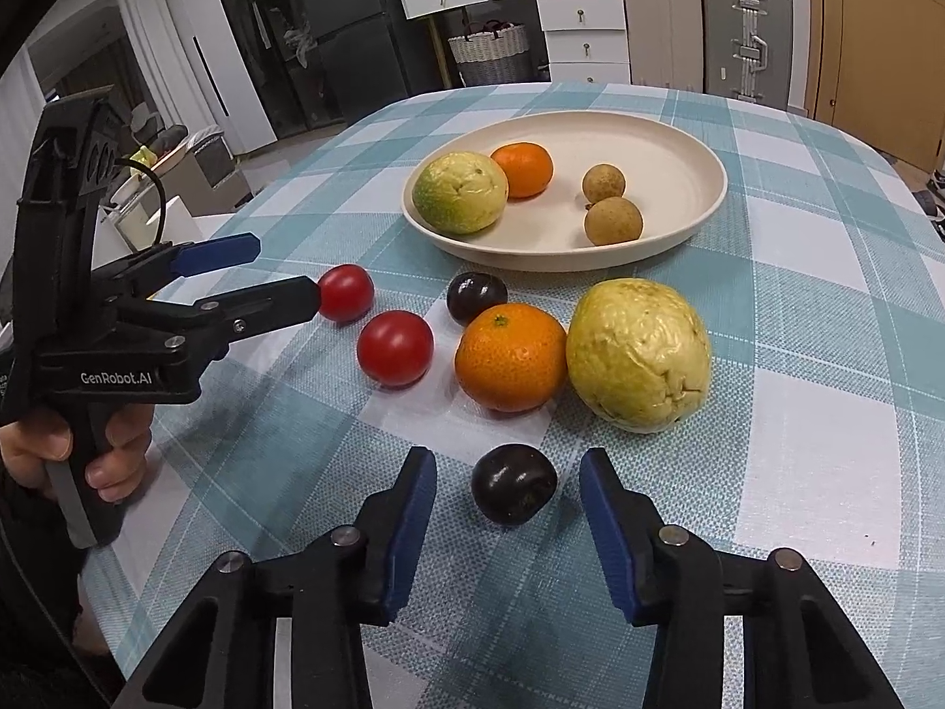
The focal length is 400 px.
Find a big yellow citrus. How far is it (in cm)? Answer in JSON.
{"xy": [637, 355], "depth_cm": 11.1}
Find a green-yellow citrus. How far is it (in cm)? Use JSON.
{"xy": [459, 193], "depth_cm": 20.2}
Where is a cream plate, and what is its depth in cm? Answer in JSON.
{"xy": [690, 140], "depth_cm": 23.5}
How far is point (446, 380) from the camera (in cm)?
17.4
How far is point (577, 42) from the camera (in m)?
1.338
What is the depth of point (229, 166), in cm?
135.6
